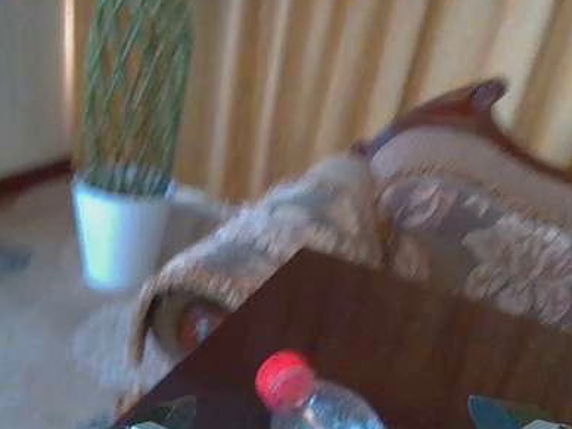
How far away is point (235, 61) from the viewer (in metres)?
2.378

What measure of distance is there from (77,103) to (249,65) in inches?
34.45

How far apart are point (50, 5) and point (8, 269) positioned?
3.829 ft

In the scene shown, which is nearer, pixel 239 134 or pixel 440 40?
pixel 440 40

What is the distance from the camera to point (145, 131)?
1.906 m

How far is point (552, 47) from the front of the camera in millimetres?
1983

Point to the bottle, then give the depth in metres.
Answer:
(305, 414), 0.298 metres

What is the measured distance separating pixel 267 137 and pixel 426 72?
669 mm

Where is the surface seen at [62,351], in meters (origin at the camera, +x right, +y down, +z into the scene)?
(-0.638, 0.393, 1.647)

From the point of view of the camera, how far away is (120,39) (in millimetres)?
1766

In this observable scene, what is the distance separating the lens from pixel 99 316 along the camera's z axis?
72.15 inches

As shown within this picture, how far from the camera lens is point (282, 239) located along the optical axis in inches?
43.88

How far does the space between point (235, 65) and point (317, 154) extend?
1.566 feet

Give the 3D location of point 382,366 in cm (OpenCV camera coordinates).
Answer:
(7.3, 11.5, 43.0)

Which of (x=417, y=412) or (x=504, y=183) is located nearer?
(x=417, y=412)

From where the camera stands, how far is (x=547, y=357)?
47.5 centimetres

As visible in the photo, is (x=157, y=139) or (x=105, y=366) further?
(x=157, y=139)

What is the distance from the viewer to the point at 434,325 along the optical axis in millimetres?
497
